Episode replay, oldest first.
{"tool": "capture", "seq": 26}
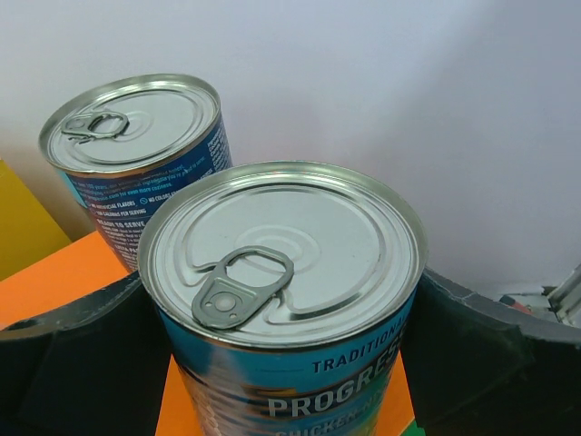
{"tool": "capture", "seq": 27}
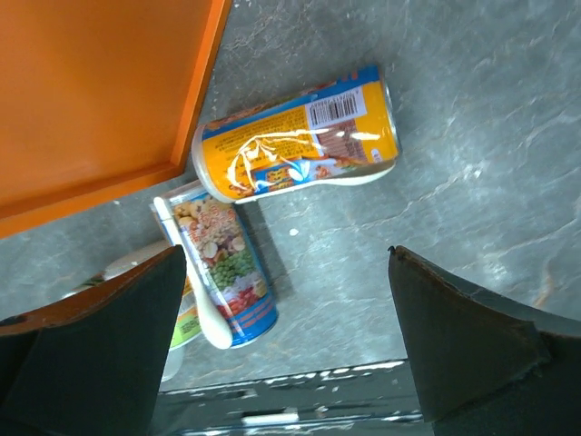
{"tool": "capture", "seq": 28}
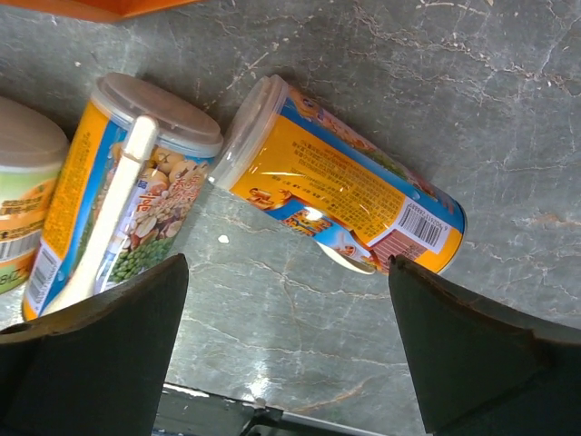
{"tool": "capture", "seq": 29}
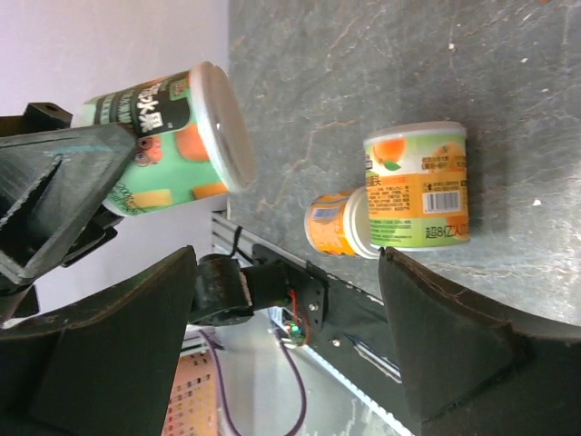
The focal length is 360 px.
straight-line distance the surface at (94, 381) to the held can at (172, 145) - 10.8cm
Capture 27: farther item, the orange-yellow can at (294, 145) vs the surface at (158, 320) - The orange-yellow can at (294, 145)
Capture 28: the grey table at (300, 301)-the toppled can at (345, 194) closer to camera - The toppled can
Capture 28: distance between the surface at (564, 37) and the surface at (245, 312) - 28.9cm
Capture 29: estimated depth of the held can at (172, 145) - 15.7cm
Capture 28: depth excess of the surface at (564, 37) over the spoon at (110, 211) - 6.4cm
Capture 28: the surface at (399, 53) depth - 21.4cm
